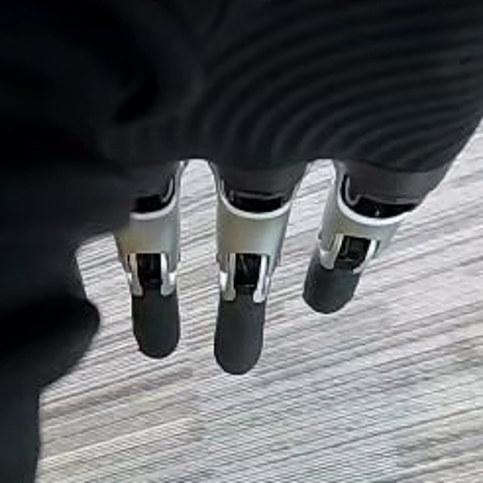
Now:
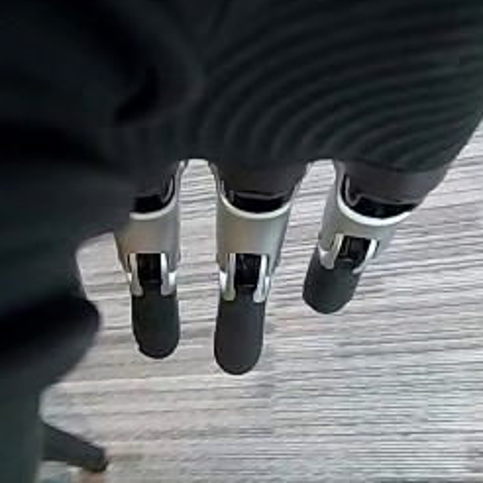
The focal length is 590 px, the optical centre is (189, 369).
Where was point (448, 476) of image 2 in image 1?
[384, 477]
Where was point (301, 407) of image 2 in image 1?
[234, 442]
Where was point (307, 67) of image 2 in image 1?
on the gripper
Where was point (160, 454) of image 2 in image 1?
out of view
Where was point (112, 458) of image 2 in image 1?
out of view
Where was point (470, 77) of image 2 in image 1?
on the gripper
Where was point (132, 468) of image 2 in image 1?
out of view
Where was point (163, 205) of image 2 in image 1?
on the gripper
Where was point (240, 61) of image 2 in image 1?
on the gripper
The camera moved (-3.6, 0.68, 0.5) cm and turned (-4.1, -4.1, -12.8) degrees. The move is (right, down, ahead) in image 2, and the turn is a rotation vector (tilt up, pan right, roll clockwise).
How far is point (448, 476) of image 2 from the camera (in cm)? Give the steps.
Same point in image 1: (384, 477)
Lens distortion: small
Without the rotation = (384, 477) rotated by (4.1, 4.1, 12.8) degrees = (404, 482)
Disparity in x = 404 - 448 = -44 px
Pixels from centre = 404 - 189 = 215 px
Depth = (focal length * move right - pixels from centre * move ahead) / disparity = (590 * (-3.6) - 215 * 0.5) / (-44) = (-2124 - 107.5) / (-44) = -2231.5 / (-44) = 50.7 cm
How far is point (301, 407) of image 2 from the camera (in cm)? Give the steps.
Same point in image 1: (234, 442)
Lens distortion: small
Without the rotation = (234, 442) rotated by (4.1, 4.1, 12.8) degrees = (263, 413)
Disparity in x = 263 - 301 = -38 px
Pixels from centre = 263 - 189 = 74 px
Depth = (focal length * move right - pixels from centre * move ahead) / disparity = (590 * (-3.6) - 74 * 0.5) / (-38) = (-2124 - 37) / (-38) = -2161 / (-38) = 56.9 cm
